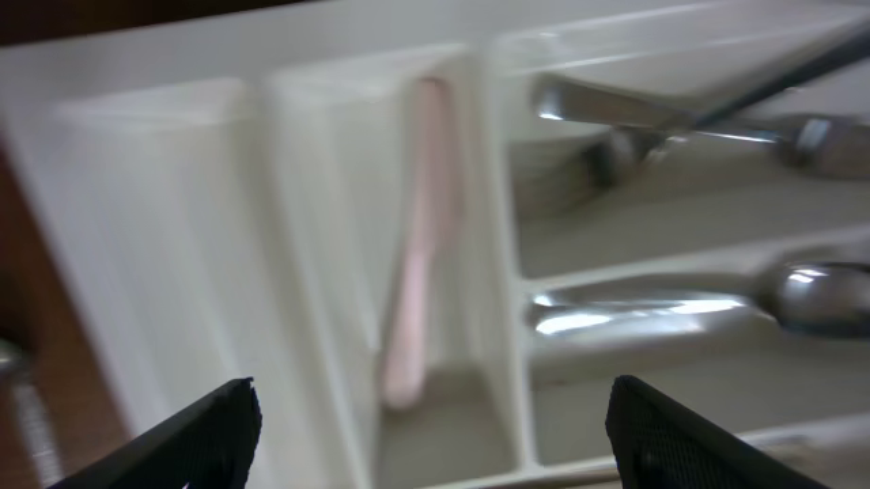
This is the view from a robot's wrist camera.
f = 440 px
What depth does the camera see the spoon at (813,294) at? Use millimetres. 234 millimetres
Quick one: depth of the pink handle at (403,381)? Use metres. 0.247 metres
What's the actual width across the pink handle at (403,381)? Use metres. 0.018 metres
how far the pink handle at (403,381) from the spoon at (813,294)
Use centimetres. 22.7 centimetres
